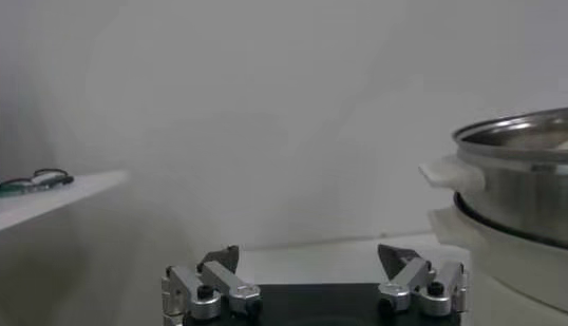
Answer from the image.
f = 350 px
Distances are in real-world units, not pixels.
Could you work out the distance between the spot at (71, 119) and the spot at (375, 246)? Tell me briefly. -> About 65 cm apart.
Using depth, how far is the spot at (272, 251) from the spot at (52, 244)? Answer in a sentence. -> The distance is about 50 cm.
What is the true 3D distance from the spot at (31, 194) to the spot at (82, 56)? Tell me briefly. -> Looks like 31 cm.
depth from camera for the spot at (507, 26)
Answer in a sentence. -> I'd estimate 58 cm.
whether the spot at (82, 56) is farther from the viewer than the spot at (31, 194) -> yes
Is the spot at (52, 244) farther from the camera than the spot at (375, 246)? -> yes
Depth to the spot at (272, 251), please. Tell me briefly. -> Approximately 68 cm.
